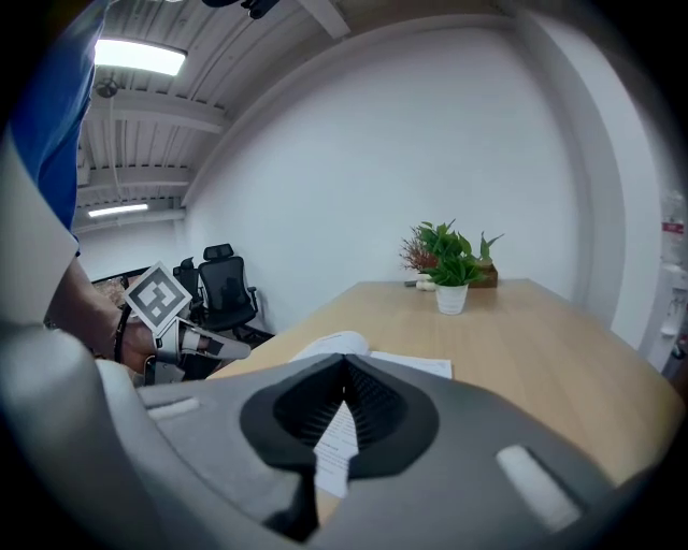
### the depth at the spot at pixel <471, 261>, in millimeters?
385 mm

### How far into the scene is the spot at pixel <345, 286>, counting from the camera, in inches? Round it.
46 in

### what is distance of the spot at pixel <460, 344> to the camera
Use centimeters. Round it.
31 cm

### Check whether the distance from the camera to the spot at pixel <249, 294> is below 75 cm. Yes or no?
No

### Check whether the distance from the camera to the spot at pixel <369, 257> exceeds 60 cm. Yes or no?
Yes

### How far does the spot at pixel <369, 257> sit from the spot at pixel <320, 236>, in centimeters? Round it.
40 cm

